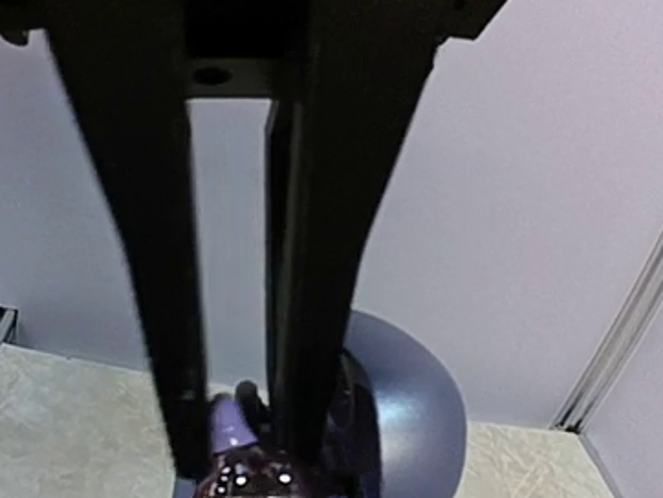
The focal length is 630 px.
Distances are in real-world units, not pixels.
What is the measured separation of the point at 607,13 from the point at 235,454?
0.64 metres

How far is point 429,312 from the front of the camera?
699mm

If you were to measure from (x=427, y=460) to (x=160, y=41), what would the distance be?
60 mm

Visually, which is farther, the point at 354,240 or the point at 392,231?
the point at 392,231

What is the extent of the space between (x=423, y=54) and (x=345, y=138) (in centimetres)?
1.4

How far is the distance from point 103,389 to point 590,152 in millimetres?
564

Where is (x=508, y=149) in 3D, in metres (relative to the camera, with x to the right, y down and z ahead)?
(0.184, -0.104, 0.627)

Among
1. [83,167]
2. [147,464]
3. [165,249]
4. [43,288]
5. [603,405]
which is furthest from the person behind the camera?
[603,405]

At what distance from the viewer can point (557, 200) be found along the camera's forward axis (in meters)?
0.67

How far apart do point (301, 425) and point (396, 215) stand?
22.15 inches

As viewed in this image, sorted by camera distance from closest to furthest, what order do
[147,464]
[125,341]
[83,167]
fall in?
[147,464] → [83,167] → [125,341]

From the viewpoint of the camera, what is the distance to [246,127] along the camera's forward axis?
56.5cm

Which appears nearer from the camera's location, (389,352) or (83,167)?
(389,352)

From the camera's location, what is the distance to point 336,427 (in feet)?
0.28

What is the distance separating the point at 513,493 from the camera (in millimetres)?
615

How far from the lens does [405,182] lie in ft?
2.04

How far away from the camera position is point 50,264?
59.2cm

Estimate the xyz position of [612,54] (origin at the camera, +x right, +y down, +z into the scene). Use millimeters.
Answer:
(301, -207, 599)

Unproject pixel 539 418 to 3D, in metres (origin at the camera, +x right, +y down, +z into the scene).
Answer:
(0.293, 0.230, 0.817)

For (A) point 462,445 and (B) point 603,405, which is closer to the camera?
(A) point 462,445

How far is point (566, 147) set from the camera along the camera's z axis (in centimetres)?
63.8

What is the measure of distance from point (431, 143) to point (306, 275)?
1.817 feet

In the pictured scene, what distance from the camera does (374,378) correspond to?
3.13 inches
